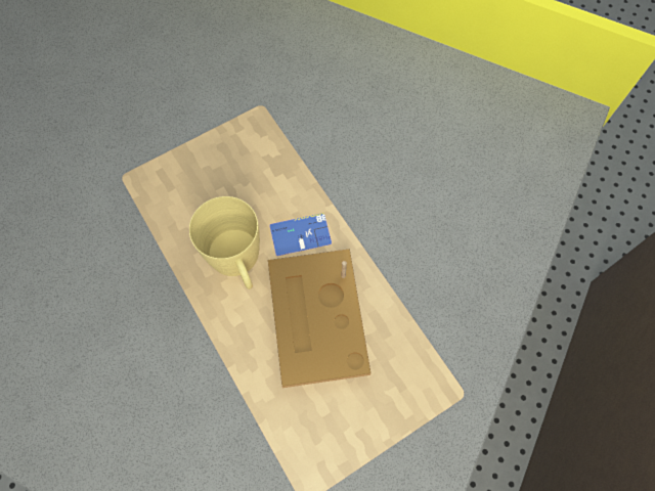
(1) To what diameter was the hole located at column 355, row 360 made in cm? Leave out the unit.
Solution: 2.4
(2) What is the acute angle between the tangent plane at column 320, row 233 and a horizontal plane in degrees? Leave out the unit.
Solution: 0
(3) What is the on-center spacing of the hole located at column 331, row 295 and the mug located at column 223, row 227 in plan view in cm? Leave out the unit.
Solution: 16.2
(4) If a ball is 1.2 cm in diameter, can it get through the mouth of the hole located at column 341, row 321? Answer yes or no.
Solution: yes
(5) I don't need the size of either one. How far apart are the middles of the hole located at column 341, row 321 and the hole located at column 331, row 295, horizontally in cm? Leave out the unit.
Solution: 4.1
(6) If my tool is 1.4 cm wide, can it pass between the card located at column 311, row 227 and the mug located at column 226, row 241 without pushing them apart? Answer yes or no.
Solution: yes
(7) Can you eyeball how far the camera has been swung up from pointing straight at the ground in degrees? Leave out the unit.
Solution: 22
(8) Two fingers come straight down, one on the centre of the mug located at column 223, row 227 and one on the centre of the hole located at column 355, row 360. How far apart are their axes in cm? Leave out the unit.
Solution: 24.3
